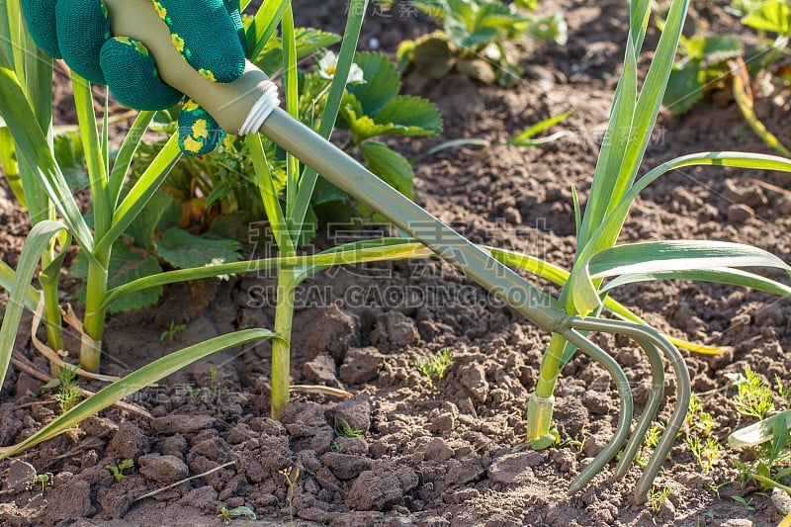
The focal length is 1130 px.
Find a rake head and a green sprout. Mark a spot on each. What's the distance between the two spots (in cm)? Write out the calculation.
Rake head: at (625, 395), depth ≈ 56.3 cm
Green sprout: at (291, 483), depth ≈ 59.1 cm
Difference in the image plane ≈ 17.6 cm
Depth difference = 59.1 − 56.3 = 2.8 cm
Straight-line distance = √(difference in the image plane² + depth difference²) = √(17.6² + 2.8²) = 17.8 cm
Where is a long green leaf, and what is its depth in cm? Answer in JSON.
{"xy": [271, 264], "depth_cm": 58.6}
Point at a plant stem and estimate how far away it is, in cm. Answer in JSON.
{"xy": [283, 344], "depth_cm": 62.0}
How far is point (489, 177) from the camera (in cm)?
89.6
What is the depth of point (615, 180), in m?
0.563
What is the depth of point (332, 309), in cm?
71.8
